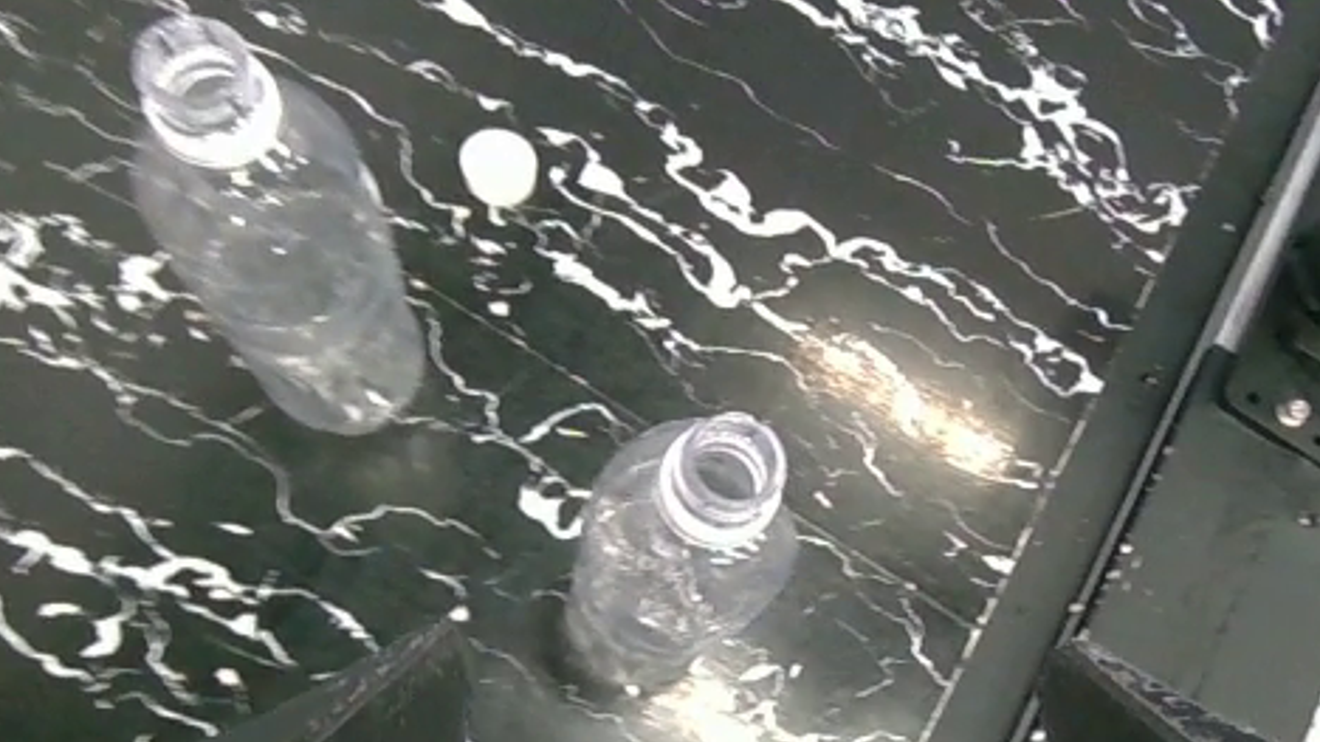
Of the bottle at (255, 193) and the small white cap, which has the smaller depth? The bottle.
How far apart are the bottle at (255, 193) and the small white cap at (500, 165) in real space, point to point? 212 mm.
Can I get the width of the small white cap? 33 mm.
